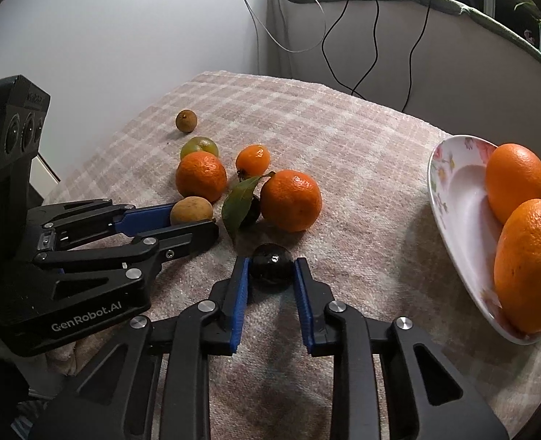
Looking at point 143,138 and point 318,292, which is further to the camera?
point 143,138

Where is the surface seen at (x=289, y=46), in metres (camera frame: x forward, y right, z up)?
(0.477, 0.054, 0.469)

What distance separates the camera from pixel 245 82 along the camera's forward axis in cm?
28.8

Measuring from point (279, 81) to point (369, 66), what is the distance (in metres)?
0.284

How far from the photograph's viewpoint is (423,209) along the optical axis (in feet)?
0.458

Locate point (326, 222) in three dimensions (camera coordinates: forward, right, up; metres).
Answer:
(0.145, 0.037, -0.002)

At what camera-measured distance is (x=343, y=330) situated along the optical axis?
0.223ft

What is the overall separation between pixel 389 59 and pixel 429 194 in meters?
0.443

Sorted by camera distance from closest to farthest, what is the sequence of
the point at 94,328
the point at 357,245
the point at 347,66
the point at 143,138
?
the point at 94,328, the point at 357,245, the point at 143,138, the point at 347,66

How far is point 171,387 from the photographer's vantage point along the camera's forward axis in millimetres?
43

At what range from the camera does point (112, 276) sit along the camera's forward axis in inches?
2.87

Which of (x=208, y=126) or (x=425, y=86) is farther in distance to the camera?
(x=425, y=86)

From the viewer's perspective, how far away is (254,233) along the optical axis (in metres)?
0.146

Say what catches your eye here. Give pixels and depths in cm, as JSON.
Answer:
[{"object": "plate", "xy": [449, 203], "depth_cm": 11.8}, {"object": "dark fruit", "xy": [271, 268], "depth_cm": 11.4}]

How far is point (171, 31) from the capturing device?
26.9 cm

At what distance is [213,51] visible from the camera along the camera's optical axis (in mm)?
369

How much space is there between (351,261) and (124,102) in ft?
1.324

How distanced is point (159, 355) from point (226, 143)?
7.42 inches
